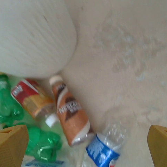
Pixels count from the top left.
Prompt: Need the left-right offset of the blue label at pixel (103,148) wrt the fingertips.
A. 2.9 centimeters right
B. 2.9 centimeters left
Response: A. 2.9 centimeters right

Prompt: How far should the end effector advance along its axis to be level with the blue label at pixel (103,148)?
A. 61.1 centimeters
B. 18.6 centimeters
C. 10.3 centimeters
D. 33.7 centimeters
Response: C. 10.3 centimeters

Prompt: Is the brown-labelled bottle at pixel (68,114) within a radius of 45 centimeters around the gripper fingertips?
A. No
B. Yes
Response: B. Yes

